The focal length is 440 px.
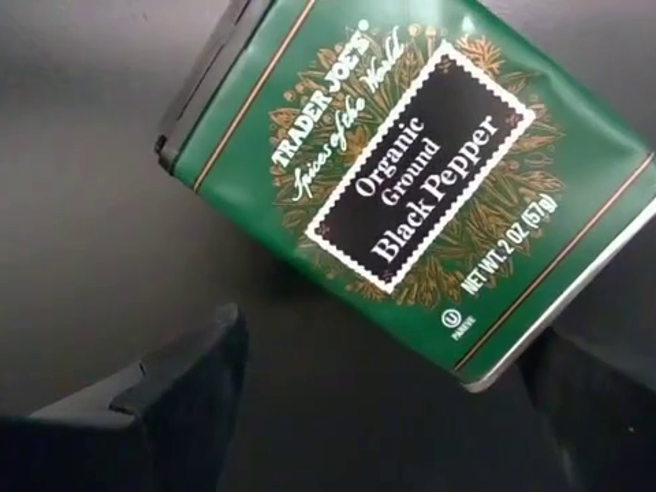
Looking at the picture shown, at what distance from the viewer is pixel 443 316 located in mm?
83

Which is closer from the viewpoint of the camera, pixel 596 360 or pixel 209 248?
pixel 596 360

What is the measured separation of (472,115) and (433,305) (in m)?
0.034

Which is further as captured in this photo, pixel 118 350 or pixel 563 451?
pixel 118 350

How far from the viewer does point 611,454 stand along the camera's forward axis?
7.1cm

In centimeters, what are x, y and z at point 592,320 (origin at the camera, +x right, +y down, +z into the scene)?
(7.6, 2.1, 12.4)

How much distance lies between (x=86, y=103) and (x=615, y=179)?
130 mm

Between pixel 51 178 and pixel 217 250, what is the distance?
0.054 meters

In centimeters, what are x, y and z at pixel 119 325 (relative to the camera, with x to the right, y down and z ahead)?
(-6.9, 2.6, 14.7)

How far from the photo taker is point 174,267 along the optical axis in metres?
0.138

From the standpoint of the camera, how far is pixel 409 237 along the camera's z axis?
3.14 inches

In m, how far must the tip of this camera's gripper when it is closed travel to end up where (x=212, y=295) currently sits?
0.058

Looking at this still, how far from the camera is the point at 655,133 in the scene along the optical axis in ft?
0.353

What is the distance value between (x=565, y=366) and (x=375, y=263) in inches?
1.64

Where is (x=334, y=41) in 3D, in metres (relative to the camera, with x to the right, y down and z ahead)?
(0.001, -0.033, 0.073)

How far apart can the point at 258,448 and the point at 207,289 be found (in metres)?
0.062

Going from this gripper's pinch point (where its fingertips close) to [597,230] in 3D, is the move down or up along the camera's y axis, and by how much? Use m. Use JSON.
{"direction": "up", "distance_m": 0.023}

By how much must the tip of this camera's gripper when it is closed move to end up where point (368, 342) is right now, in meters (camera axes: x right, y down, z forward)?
(-0.001, 0.009, 0.028)

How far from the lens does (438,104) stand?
7.4 cm

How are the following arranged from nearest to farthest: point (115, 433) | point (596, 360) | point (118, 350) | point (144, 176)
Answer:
point (115, 433)
point (596, 360)
point (144, 176)
point (118, 350)

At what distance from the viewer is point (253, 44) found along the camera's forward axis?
0.074 metres

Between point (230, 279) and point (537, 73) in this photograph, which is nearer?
point (537, 73)

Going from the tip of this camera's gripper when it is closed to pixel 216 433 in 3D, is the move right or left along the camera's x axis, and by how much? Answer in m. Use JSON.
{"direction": "left", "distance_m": 0.034}

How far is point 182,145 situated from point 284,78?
0.071ft

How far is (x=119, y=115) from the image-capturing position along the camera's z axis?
0.125m

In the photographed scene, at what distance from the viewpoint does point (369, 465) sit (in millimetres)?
151

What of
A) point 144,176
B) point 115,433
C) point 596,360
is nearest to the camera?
point 115,433
